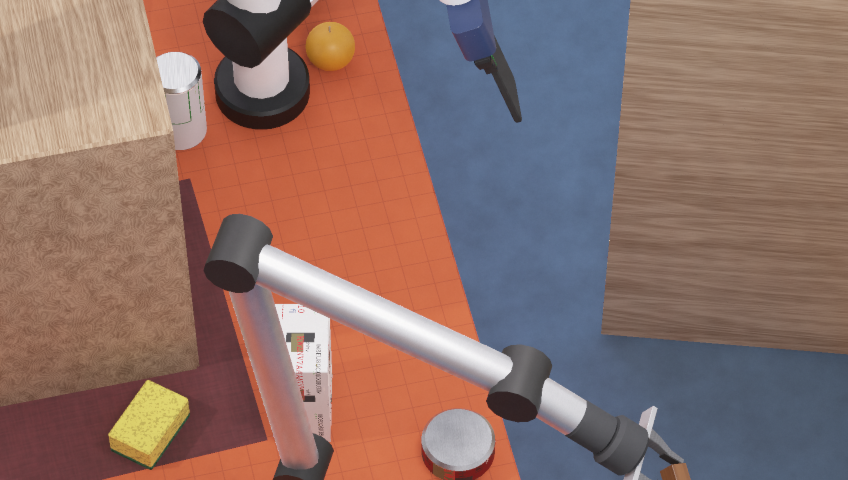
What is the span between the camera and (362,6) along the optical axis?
3836 mm

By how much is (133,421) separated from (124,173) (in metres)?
0.37

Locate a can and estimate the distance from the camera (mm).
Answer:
(458, 444), 3410 mm

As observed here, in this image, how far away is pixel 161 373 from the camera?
11.489 feet

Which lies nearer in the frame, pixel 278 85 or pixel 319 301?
pixel 319 301

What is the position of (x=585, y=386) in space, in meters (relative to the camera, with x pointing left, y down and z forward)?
(-0.237, 0.215, 4.358)

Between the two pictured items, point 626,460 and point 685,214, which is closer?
point 626,460

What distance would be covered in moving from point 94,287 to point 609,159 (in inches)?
56.67

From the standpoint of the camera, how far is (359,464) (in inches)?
135.24

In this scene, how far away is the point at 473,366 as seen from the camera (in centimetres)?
297.5

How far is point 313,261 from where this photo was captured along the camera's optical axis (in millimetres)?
3602

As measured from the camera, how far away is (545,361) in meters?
3.00

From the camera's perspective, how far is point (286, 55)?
3675mm

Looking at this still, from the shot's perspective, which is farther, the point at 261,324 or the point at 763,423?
the point at 763,423

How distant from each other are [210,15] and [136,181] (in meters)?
0.46

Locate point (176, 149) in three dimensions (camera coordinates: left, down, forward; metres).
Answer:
(0.308, -0.112, 3.693)

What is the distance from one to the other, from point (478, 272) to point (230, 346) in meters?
1.00

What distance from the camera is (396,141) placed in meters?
3.71
